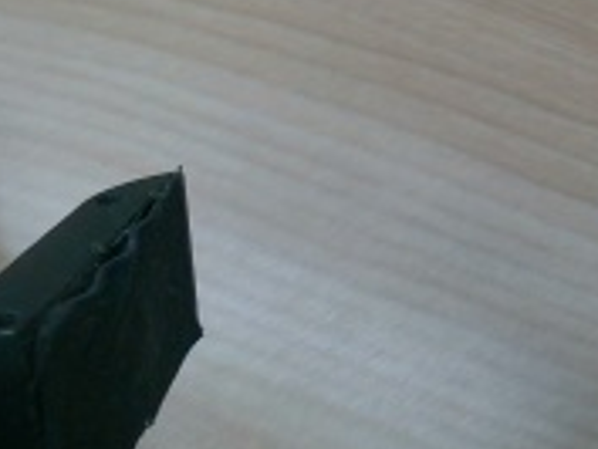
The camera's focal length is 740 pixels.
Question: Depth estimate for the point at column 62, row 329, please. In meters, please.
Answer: Around 0.071 m

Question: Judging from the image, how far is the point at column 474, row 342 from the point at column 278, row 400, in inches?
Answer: Around 1.5 in

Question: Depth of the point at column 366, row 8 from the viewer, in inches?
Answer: Around 6.9 in

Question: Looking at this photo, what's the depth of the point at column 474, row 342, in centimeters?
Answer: Around 14.2 cm

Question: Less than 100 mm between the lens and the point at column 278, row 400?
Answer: No

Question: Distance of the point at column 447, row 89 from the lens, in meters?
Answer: Around 0.164 m

